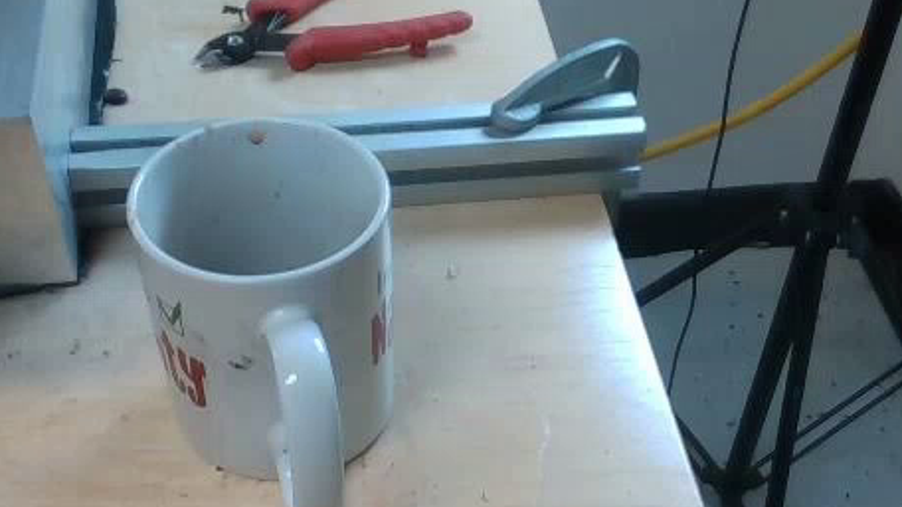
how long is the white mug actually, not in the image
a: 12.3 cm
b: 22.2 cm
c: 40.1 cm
a: 12.3 cm
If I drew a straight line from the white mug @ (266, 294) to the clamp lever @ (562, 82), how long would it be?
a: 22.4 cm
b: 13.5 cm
a: 22.4 cm
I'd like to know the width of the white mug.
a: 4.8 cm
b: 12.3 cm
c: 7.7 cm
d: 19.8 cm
c: 7.7 cm
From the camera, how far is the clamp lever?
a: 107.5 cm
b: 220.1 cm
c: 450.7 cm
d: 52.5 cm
d: 52.5 cm
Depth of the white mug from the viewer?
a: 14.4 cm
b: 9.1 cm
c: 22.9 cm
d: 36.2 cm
d: 36.2 cm
